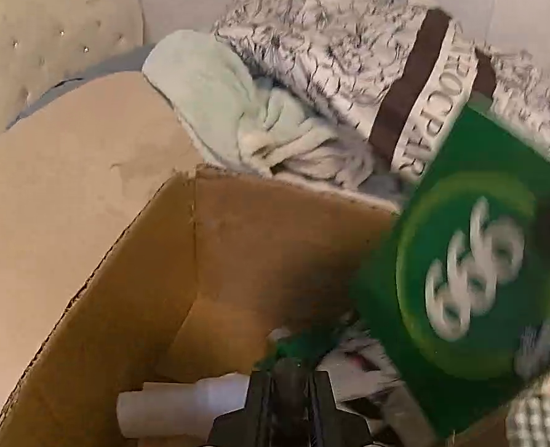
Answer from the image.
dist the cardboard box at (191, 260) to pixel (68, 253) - 12.2cm
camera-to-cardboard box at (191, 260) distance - 33.8cm
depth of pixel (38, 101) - 87.2cm
